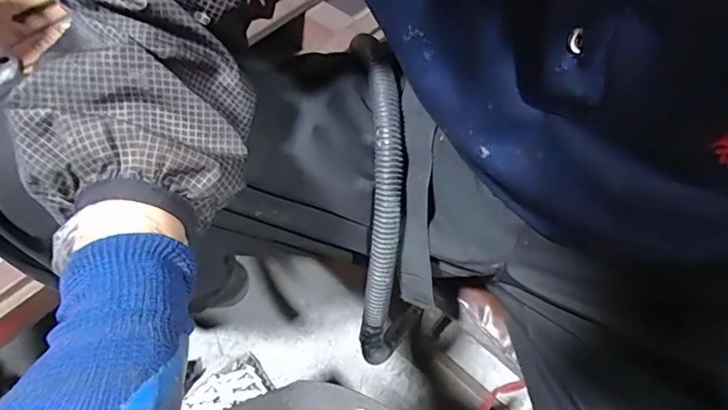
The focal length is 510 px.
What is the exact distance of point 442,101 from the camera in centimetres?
25.3

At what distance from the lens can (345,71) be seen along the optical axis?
1.278 ft

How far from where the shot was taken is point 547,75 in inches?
8.54

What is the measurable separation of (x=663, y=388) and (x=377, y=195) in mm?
214

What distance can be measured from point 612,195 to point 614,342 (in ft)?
0.498

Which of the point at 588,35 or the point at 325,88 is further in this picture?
the point at 325,88

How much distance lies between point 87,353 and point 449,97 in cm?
18.6

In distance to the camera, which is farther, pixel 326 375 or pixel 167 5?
pixel 326 375

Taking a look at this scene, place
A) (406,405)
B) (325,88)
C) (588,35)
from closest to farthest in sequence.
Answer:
1. (588,35)
2. (325,88)
3. (406,405)

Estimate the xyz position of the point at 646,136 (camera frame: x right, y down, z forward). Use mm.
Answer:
(111, -27, 203)

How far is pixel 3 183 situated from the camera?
1.004 ft

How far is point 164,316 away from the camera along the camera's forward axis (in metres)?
0.202

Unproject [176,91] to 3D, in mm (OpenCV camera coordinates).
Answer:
(-91, -55, 251)

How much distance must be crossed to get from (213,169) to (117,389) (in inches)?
4.33

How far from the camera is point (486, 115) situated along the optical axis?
9.30 inches

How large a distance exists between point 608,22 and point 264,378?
0.400 meters

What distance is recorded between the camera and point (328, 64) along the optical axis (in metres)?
0.398

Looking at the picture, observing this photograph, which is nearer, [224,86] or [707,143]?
[707,143]

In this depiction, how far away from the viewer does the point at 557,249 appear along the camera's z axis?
331mm

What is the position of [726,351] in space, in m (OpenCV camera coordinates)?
(0.202, 0.082, 0.287)

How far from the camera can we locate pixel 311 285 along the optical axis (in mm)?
733

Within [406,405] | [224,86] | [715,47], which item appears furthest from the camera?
[406,405]

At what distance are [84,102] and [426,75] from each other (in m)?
0.164
